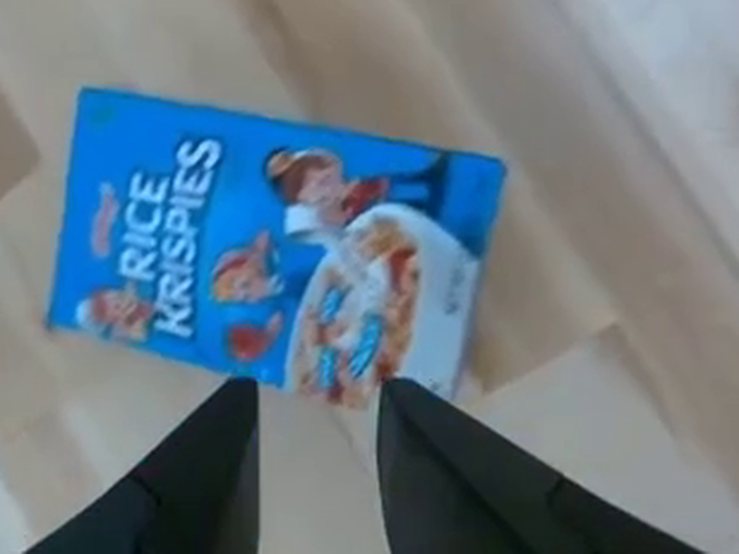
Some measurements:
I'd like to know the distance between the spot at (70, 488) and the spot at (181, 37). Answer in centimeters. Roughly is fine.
Around 17 centimeters
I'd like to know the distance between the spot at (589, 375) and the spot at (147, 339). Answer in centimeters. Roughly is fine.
Around 13 centimeters
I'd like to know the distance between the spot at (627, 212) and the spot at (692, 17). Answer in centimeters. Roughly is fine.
Around 5 centimeters
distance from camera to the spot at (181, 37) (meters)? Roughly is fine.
Around 0.25 meters
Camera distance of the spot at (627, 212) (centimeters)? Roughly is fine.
Around 23 centimeters
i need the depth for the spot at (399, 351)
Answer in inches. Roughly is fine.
Around 8 inches
